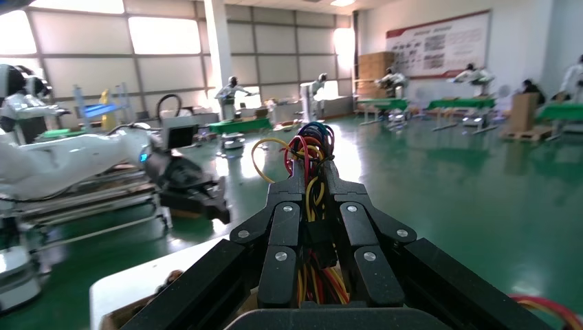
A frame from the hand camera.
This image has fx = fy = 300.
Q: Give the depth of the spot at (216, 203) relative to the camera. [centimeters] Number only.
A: 42.3
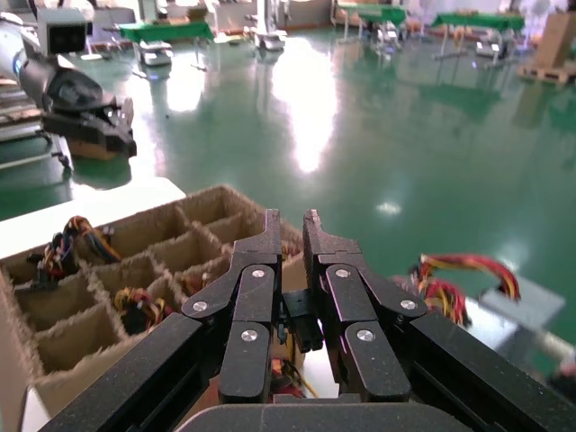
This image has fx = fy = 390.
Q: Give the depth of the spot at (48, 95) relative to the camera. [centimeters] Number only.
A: 45.6
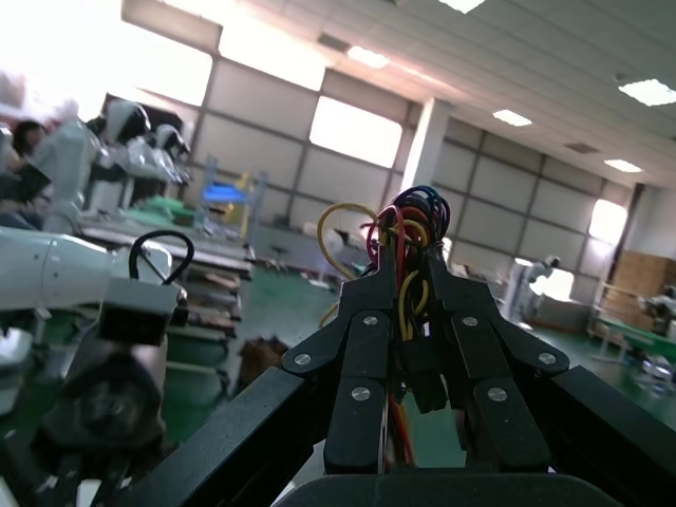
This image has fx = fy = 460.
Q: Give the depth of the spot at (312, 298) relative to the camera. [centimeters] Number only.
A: 664.8
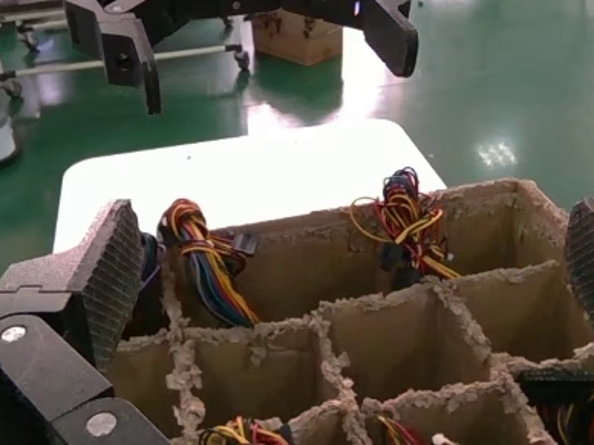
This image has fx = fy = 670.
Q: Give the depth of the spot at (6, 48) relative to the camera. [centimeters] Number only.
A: 371.9
